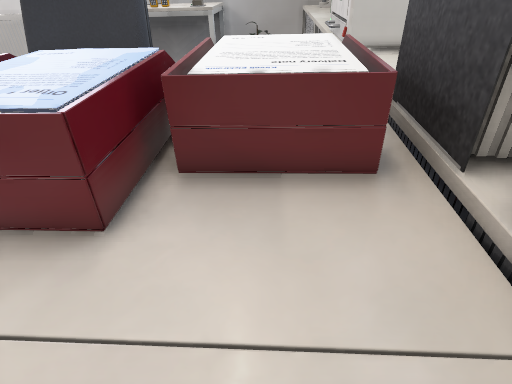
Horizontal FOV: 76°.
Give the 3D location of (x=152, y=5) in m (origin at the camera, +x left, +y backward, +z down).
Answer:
(0.762, -2.402, -1.372)

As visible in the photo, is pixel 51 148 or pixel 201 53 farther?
pixel 201 53

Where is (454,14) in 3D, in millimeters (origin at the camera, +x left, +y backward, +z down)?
(-236, -389, -211)

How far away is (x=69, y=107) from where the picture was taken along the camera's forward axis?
10.83 inches

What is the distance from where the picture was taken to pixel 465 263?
281mm

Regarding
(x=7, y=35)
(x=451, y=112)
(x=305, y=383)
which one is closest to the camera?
(x=305, y=383)

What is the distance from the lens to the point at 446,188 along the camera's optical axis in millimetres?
447

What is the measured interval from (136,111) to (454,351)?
39.1cm

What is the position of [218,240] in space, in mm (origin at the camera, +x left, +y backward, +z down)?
(36, -315, 47)

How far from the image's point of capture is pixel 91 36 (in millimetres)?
1191

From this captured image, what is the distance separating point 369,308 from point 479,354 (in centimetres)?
7.2

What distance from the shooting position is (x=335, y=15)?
120.4 centimetres

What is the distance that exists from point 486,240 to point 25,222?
46.3 cm

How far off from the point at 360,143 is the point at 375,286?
0.613ft

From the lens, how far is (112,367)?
0.700 feet

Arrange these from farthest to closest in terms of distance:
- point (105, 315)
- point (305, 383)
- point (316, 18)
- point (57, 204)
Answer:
point (316, 18) → point (57, 204) → point (105, 315) → point (305, 383)

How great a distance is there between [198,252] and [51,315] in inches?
4.79

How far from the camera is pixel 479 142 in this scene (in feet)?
1.228

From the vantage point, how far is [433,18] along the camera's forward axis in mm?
441

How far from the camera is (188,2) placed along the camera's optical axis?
276.8 cm

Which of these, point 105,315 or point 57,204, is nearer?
point 105,315

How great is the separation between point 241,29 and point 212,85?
9.239 feet

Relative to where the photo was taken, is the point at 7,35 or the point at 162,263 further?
the point at 7,35
